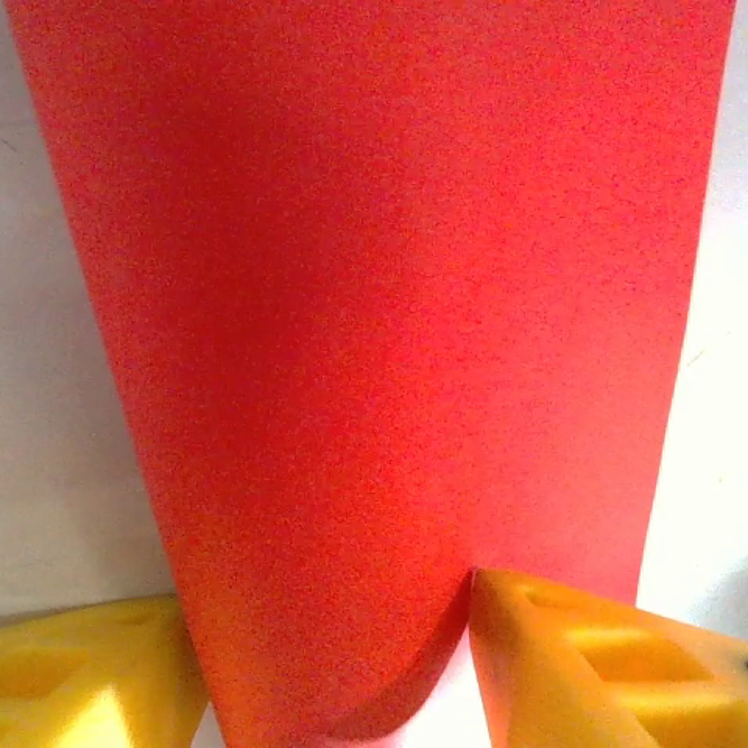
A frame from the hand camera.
Q1. Quick one: fingertip distance to the paper at pixel x=376, y=312? Roughly is fine.
A1. approximately 0.05 m

